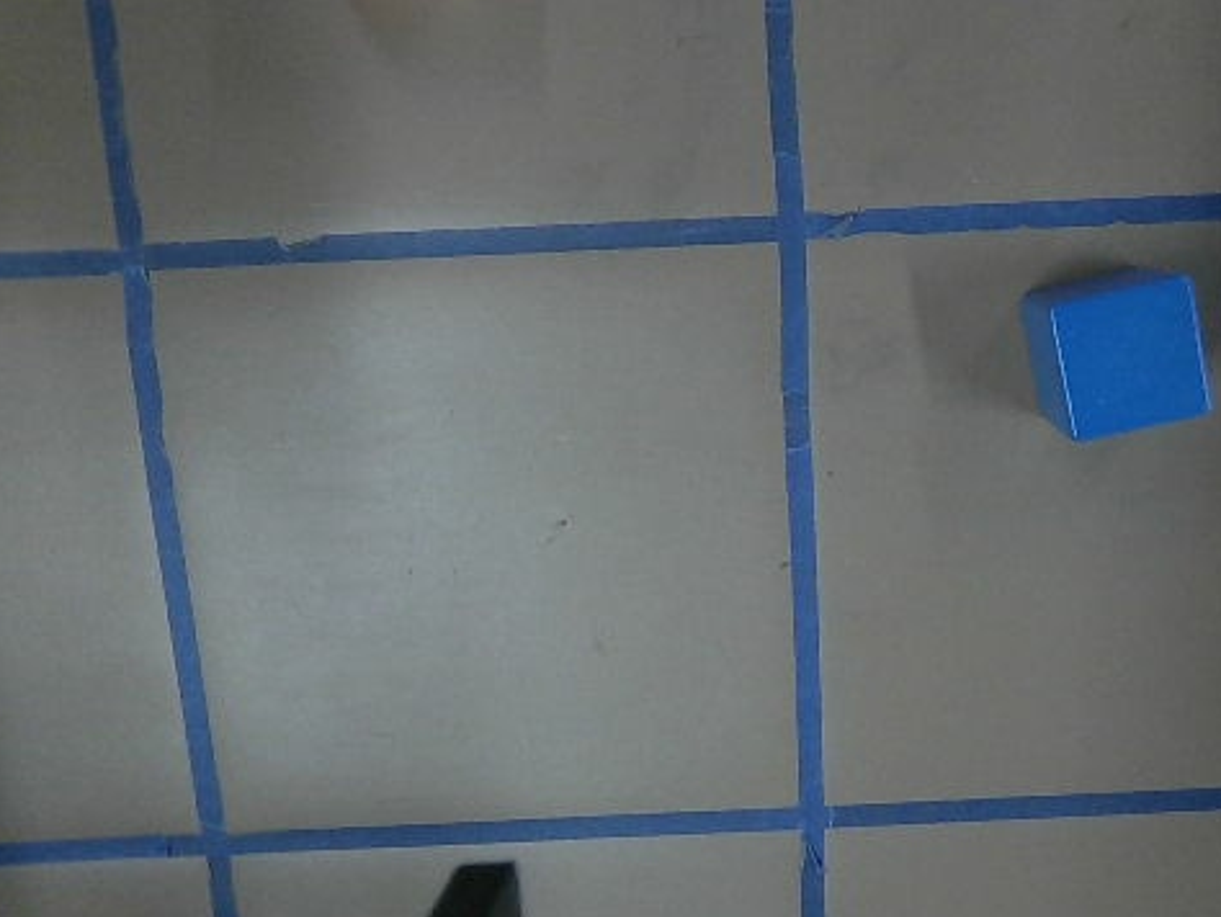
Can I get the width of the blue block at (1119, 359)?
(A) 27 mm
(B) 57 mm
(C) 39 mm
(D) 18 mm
(B)
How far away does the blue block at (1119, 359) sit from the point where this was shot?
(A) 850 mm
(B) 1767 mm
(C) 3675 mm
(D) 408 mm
(D)
